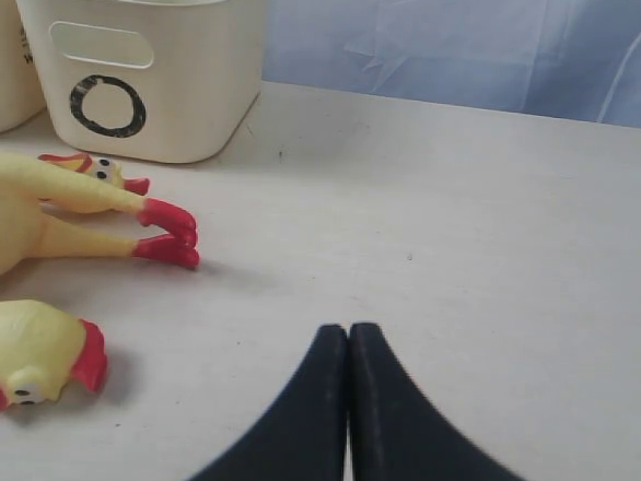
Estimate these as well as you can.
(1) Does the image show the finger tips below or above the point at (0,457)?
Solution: above
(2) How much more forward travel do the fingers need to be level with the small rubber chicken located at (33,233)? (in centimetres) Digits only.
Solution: 22.9
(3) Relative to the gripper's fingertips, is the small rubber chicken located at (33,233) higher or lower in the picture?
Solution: higher
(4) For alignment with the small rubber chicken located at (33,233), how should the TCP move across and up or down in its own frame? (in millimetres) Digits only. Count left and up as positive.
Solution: +201, -60
